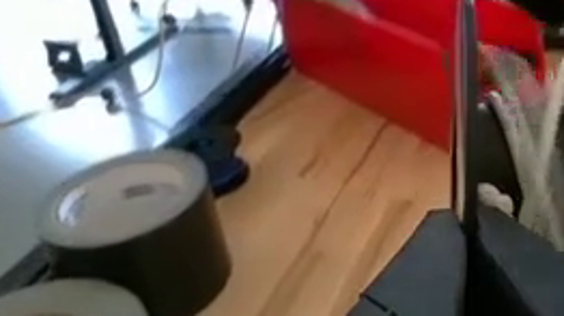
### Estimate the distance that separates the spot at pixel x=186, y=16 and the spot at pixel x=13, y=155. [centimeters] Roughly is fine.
128

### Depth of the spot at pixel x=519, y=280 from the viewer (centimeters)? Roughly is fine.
7

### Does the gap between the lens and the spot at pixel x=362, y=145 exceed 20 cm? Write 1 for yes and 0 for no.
1

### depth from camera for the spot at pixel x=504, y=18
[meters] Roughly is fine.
0.56

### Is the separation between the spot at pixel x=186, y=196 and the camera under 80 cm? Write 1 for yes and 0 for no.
1

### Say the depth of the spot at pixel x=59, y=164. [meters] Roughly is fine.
2.48

